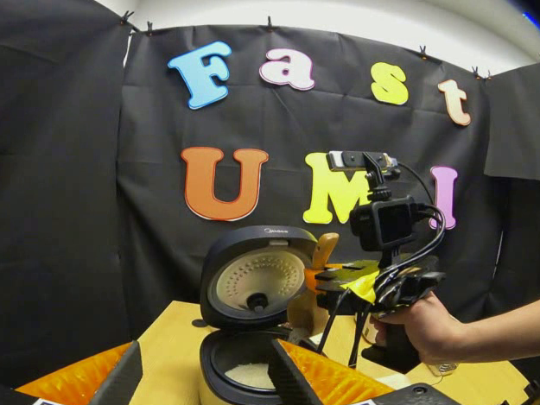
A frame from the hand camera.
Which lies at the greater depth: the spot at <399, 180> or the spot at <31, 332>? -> the spot at <399, 180>
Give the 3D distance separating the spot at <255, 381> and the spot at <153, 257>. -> 669 millimeters
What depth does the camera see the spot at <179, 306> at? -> 825 millimeters
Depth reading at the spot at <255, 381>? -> 423 millimeters
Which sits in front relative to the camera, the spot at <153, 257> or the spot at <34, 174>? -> the spot at <34, 174>
